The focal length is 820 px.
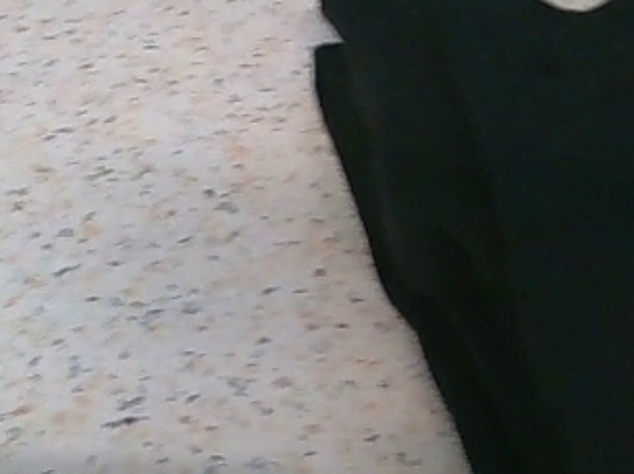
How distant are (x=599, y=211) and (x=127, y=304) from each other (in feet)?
0.348

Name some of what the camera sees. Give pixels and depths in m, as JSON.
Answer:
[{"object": "black t-shirt", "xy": [614, 265], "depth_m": 0.153}]

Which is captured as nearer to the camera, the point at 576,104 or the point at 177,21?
the point at 576,104

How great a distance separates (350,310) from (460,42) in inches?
2.71

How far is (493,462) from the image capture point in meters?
0.163

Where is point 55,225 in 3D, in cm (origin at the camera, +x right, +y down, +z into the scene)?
(-6.8, -0.3, 20.7)

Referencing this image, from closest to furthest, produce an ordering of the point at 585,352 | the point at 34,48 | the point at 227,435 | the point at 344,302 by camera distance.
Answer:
the point at 585,352 < the point at 227,435 < the point at 344,302 < the point at 34,48

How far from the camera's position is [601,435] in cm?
13.3

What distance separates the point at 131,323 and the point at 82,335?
0.012 meters

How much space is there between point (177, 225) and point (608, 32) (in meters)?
0.123

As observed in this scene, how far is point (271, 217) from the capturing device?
21.9 cm

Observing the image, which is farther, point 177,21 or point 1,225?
point 177,21

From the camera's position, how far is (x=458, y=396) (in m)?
0.179

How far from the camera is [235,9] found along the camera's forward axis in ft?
0.924

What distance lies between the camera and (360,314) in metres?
0.201

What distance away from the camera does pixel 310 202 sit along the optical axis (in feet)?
0.738

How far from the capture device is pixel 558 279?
149 mm

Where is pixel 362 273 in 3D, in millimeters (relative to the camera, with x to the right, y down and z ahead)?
(11, 10, 210)
